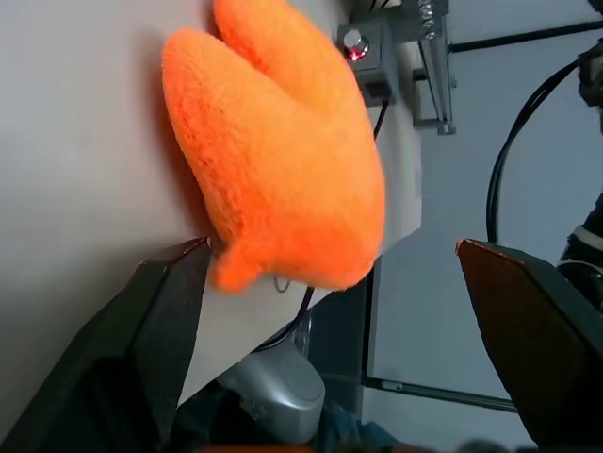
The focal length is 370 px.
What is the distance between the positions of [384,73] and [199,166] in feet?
0.654

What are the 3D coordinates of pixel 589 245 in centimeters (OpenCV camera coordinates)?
(28.1, 1.7, 35.8)

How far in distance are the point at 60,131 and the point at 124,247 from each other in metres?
0.031

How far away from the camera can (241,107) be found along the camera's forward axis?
92 millimetres

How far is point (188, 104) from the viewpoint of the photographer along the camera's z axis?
0.091m

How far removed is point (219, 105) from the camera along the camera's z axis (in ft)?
0.296

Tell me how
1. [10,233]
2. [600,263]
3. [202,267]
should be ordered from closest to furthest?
[10,233] < [202,267] < [600,263]

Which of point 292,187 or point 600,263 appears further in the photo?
point 600,263

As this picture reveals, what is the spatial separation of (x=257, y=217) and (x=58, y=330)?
5.2 centimetres

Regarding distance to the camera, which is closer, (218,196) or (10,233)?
(10,233)

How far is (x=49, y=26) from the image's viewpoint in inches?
3.06

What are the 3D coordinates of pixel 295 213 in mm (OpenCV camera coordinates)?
(-2, -4, 105)

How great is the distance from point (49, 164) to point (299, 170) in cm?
5.9

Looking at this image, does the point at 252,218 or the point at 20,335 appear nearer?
the point at 20,335

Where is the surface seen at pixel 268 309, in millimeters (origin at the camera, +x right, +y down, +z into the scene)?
(-15, 38, 175)

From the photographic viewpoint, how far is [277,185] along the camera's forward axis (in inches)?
3.93

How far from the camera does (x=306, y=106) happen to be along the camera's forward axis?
115 millimetres

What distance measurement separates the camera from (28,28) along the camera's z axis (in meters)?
0.074

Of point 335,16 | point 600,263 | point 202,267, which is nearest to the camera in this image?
point 202,267

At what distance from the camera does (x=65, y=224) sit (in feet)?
0.266

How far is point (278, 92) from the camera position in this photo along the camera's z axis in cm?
10.4

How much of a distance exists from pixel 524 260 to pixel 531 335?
1.6 cm

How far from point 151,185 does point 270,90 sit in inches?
1.63
